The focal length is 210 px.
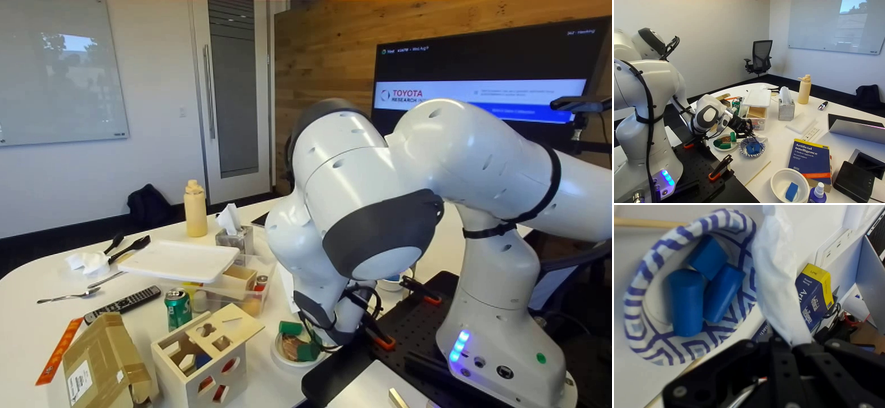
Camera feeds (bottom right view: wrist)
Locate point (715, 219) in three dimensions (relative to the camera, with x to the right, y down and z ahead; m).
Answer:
(-0.024, -0.061, 0.145)

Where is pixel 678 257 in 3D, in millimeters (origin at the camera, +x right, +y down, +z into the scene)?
(-61, -42, 177)

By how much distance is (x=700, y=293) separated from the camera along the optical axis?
0.596 ft

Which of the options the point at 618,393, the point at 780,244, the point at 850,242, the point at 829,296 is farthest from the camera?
the point at 850,242

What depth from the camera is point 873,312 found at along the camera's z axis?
2.384 feet

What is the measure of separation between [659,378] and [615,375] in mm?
63

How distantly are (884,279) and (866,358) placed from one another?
535 mm

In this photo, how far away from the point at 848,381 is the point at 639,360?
0.20m

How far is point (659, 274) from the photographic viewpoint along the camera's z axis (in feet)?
0.56

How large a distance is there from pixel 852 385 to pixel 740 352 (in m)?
0.05

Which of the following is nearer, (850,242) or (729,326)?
(729,326)

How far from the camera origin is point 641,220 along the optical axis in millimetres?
128

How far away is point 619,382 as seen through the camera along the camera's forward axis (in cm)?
20.9

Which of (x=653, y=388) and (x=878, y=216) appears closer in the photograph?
(x=653, y=388)

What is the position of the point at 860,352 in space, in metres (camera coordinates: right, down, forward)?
(0.060, 0.025, 0.115)

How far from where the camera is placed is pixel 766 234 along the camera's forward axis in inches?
5.34

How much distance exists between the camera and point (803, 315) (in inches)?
15.73

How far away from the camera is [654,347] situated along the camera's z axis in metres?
0.17

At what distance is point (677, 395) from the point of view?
0.08 metres

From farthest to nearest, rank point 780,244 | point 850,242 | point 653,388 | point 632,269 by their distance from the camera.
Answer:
1. point 850,242
2. point 653,388
3. point 632,269
4. point 780,244

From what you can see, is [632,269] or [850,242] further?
[850,242]

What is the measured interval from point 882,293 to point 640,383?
0.63 meters

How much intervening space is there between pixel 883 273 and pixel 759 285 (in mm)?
530
